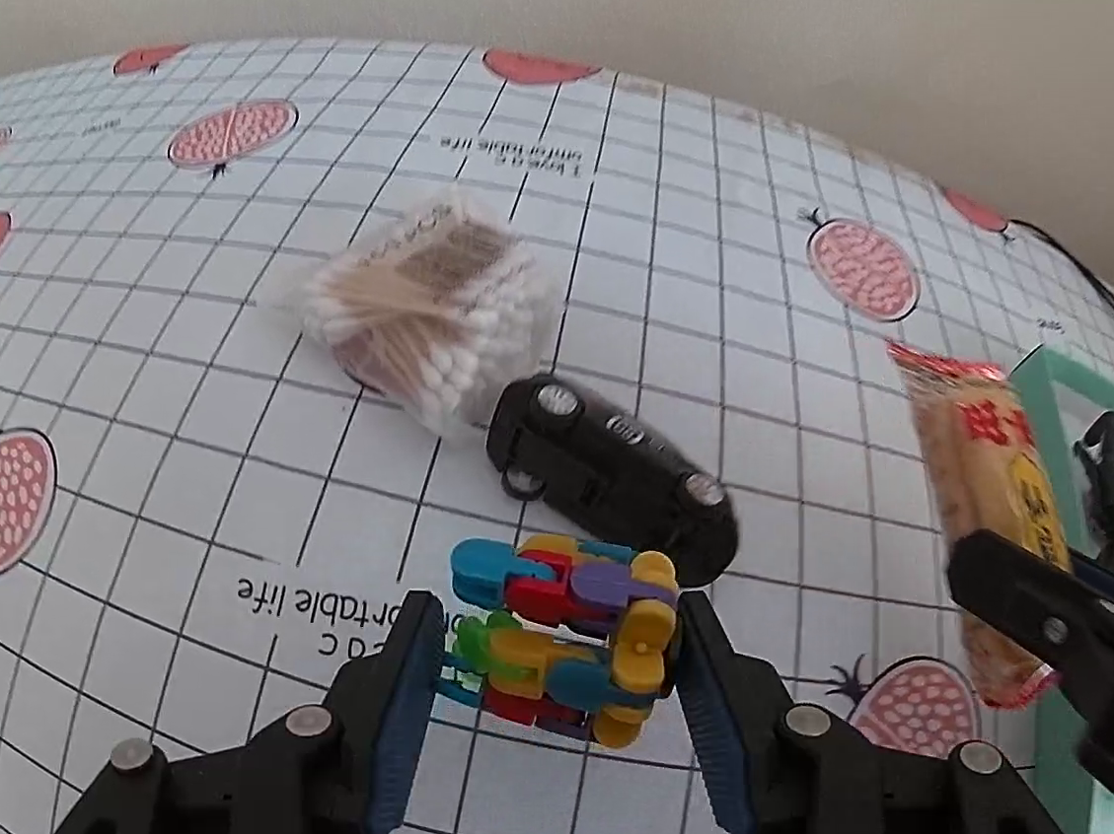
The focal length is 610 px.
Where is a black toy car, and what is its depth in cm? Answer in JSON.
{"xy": [614, 475], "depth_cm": 15.2}
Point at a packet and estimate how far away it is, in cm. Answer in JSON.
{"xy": [984, 485], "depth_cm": 11.8}
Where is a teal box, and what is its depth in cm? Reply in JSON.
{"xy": [1048, 367], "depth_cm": 20.7}
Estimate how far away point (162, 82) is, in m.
0.28
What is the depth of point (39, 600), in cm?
13.7
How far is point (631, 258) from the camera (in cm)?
22.9
